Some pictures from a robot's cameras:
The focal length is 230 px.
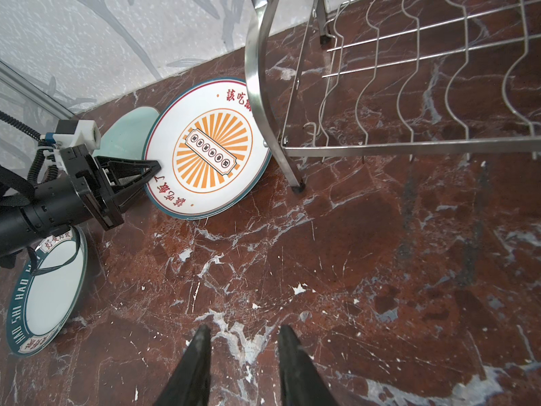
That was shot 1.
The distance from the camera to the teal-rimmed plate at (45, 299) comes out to 35.4 cm.
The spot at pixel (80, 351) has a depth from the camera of 29.4 cm.
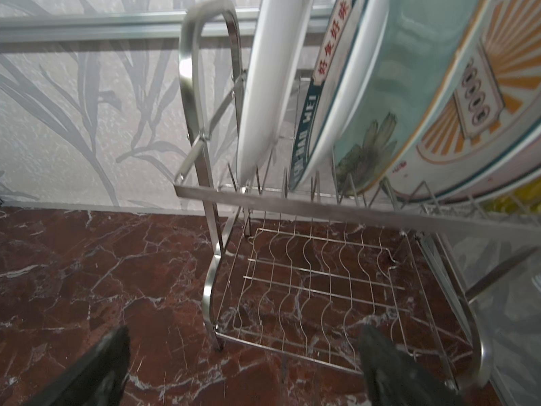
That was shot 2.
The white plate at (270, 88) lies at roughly 14.7 cm from the camera.
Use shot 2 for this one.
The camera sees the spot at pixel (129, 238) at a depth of 51.6 cm.
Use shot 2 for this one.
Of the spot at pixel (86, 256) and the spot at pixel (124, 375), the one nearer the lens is the spot at pixel (124, 375).
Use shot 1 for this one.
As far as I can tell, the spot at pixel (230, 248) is 27.9 cm from the camera.
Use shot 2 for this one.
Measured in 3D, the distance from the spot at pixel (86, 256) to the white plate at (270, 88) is 56.5 cm.
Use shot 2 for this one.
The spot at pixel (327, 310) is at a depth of 43.4 cm.
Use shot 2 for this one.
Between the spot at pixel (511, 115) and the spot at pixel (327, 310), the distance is 36.2 cm.
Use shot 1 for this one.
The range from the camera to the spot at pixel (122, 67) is 51.6 cm.
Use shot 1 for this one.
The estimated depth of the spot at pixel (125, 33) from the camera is 44.8 cm.
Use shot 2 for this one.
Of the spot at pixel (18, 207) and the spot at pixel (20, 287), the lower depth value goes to the spot at pixel (20, 287).
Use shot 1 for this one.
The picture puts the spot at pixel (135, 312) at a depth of 28.9 cm.
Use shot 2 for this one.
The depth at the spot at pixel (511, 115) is 16.5 cm.
